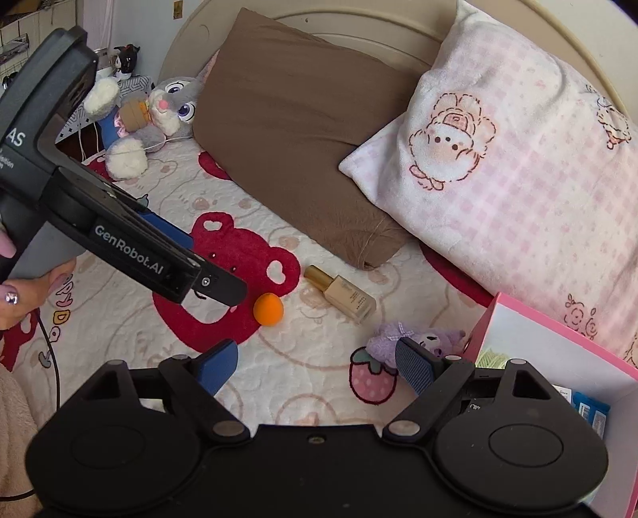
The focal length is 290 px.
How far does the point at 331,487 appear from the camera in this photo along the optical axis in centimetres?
4.2

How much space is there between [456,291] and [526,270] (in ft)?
0.365

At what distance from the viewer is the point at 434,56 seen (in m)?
0.400

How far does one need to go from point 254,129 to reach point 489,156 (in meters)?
0.424

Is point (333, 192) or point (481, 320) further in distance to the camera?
point (333, 192)

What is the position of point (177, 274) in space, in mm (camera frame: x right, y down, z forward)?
(-64, -1, 128)

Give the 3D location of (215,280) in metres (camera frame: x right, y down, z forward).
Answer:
(-0.059, 0.003, 0.169)

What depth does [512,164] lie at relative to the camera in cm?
30.3

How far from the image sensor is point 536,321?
0.858 feet

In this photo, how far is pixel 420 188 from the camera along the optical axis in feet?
1.154

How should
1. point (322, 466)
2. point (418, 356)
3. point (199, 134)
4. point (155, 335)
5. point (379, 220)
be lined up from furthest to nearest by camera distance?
point (199, 134) > point (379, 220) > point (155, 335) > point (418, 356) > point (322, 466)

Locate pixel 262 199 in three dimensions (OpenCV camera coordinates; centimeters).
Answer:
(-9.6, -14.1, 52.9)

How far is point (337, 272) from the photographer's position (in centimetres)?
44.0

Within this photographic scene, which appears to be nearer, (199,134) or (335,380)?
(335,380)

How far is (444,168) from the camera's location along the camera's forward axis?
332 mm

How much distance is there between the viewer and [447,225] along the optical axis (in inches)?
13.94

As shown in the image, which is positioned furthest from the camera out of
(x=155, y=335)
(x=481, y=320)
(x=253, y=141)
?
(x=253, y=141)

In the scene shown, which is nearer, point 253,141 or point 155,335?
point 155,335

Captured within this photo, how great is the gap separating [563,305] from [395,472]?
0.428 metres

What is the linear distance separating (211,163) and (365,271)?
46.3 centimetres

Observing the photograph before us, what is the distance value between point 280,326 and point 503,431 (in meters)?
0.347

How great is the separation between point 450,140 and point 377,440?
0.371 m

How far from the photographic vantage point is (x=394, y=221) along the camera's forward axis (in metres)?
0.414
